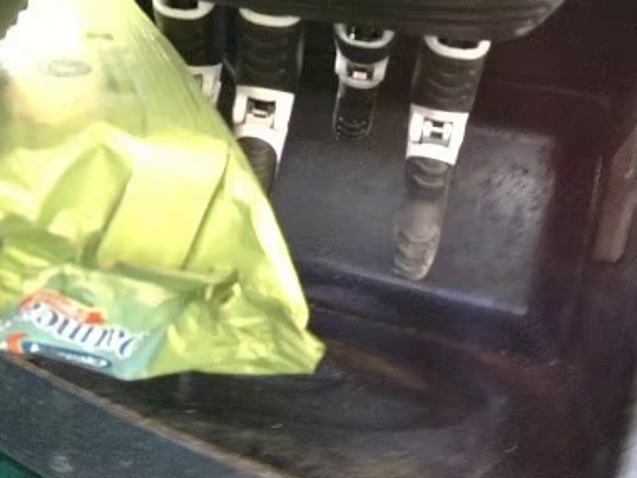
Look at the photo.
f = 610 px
From the lens, the spot at (494, 186) is about 16 inches away.
By my estimate, the spot at (475, 363) is 14 inches from the camera.
Seen from the camera, of the spot at (84, 473) and the spot at (447, 264) the further one is the spot at (447, 264).
Comparing how far the spot at (552, 194) and the spot at (529, 477) are from the camera, the nearer is the spot at (529, 477).
The estimated depth of the spot at (529, 141) from the camera is 16 inches.
